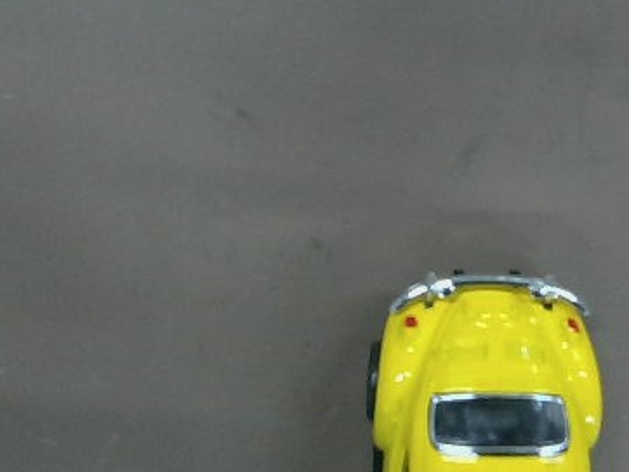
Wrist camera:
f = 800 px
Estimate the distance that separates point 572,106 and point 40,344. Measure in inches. 5.0 inches
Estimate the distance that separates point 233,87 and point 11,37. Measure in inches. 1.8 inches
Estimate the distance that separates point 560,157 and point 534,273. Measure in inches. 1.0 inches
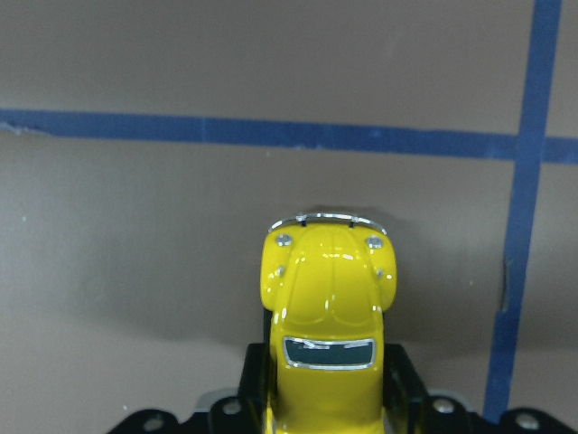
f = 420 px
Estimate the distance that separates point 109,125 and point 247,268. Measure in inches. 3.0 inches
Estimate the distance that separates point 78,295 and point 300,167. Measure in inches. 4.0 inches
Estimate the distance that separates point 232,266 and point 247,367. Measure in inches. 1.7 inches
